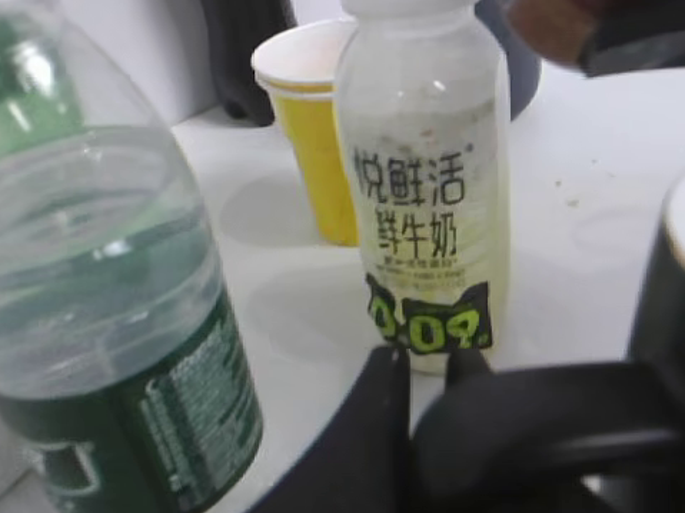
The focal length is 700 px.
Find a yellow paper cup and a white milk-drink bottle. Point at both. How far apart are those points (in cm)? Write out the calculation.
Yellow paper cup: at (318, 119), depth ≈ 28.2 cm
White milk-drink bottle: at (425, 149), depth ≈ 19.8 cm
Offset across the image ≈ 4.6 cm
Depth offset = 28.2 − 19.8 = 8.4 cm
Total distance = √(offset across the image² + depth offset²) = √(4.6² + 8.4²) = 9.6 cm
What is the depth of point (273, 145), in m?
0.418
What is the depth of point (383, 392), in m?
0.098
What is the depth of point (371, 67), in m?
0.196
